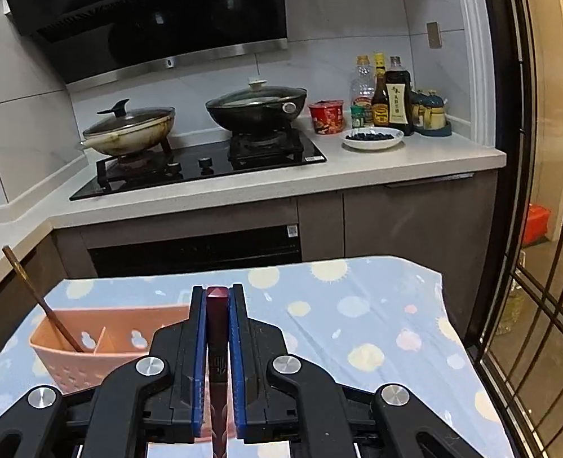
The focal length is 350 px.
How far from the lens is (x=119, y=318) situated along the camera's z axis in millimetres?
307

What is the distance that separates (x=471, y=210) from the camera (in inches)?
36.88

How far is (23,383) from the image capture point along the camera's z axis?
357mm

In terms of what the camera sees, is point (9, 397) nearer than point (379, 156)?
Yes

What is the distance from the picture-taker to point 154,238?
0.872 meters

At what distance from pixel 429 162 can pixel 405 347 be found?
0.589 m

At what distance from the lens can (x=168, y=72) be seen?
1.204 meters

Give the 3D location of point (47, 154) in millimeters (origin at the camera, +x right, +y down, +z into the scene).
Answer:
(-815, -259, 1008)

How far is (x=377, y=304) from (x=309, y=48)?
3.566 ft

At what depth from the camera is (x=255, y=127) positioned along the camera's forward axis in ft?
3.342

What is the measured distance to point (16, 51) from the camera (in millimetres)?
794

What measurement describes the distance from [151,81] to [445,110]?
1.114 meters

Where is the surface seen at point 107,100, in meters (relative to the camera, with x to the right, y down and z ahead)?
(-0.689, -0.524, 1.216)

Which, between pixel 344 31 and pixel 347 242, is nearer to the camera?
pixel 347 242

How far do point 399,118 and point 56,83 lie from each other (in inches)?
50.65

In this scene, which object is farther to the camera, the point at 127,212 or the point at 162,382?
the point at 127,212

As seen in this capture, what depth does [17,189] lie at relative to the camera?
831 millimetres

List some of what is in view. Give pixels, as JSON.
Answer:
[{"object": "dark red chopstick", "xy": [217, 425]}]
